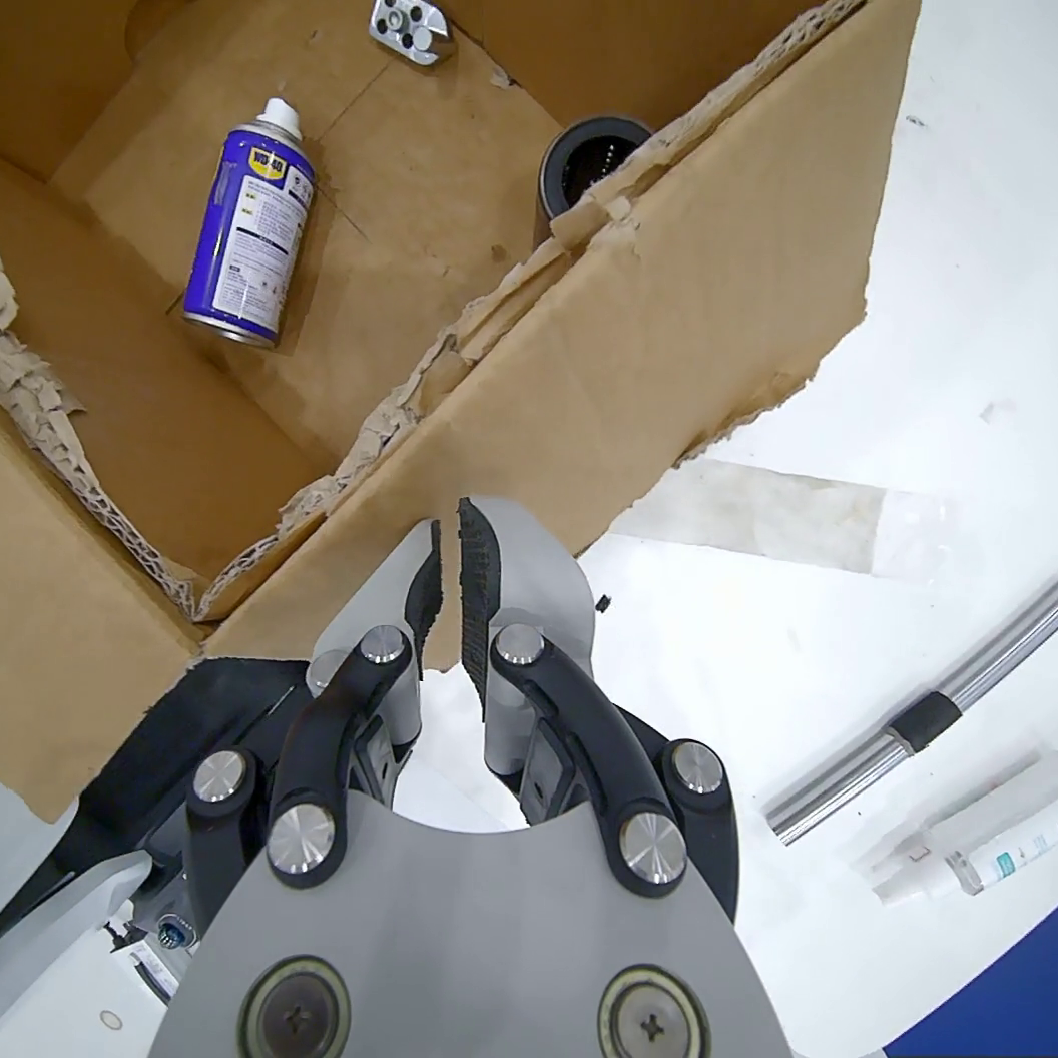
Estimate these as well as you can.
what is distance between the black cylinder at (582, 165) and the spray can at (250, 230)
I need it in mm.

I get 155 mm.

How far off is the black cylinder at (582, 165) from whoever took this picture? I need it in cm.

18.8 cm.

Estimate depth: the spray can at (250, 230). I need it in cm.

It's about 22.6 cm away.

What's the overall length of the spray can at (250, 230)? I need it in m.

I make the spray can at (250, 230) about 0.120 m.

